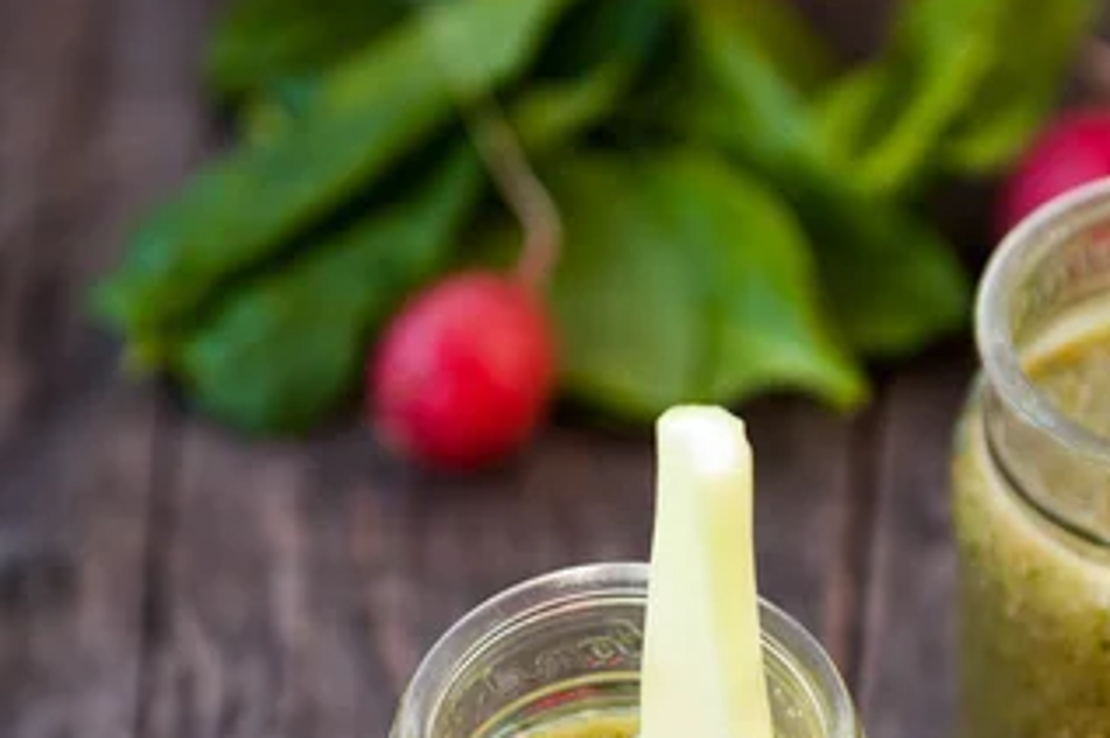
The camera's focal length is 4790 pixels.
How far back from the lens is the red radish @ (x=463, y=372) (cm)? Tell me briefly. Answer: In this image, the depth of the red radish @ (x=463, y=372) is roughly 82.8 cm.
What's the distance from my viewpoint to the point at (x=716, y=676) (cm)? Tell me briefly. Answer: Looking through the camera, the point at (x=716, y=676) is about 65.1 cm away.
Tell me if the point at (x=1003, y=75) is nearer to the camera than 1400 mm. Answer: yes
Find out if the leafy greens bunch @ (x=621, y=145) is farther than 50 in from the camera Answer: no
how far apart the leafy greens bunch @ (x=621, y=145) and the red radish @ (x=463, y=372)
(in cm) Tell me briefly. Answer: Straight-line distance, the leafy greens bunch @ (x=621, y=145) to the red radish @ (x=463, y=372): 7.4 cm.
